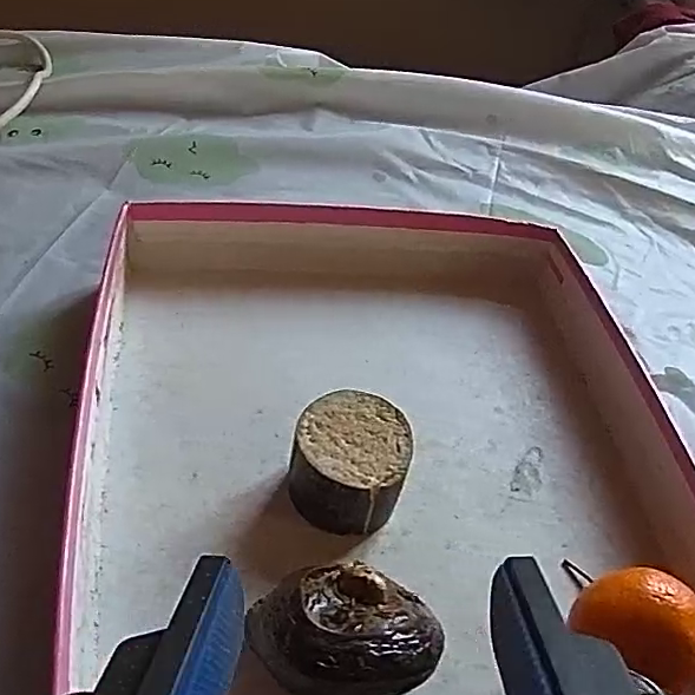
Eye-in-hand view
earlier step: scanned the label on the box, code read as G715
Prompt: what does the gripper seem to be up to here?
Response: picking up a dark shiny object

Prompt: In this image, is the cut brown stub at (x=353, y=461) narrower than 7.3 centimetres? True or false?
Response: True.

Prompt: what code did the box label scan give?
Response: the box label scan gave G715.

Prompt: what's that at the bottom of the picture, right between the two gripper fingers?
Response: it's a dark, shiny, wrinkled lump that looks like a shrivelled fruit or vegetable.

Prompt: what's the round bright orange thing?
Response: it looks like an orange or a mandarin.

